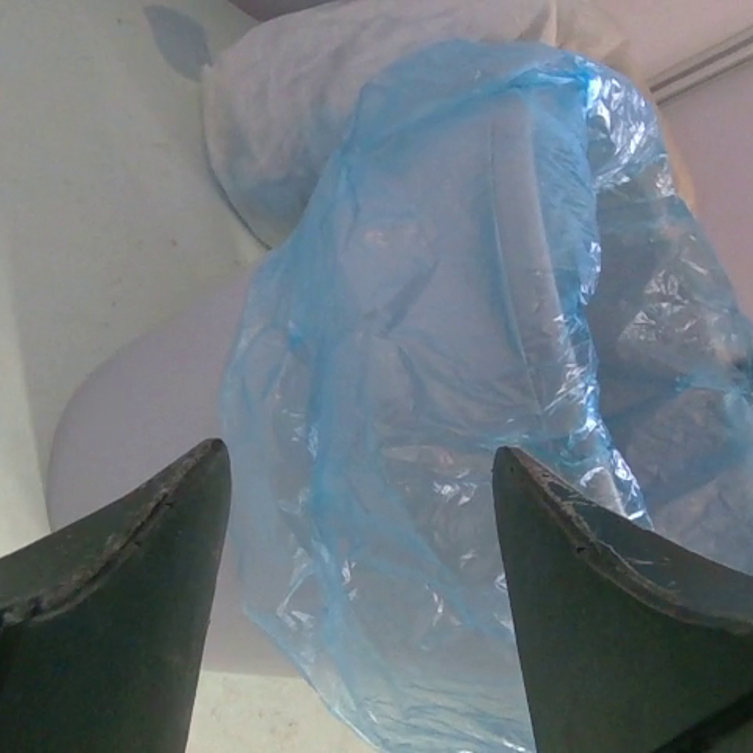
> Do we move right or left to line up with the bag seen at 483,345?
Right
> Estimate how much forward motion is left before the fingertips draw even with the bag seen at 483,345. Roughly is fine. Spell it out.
Three centimetres
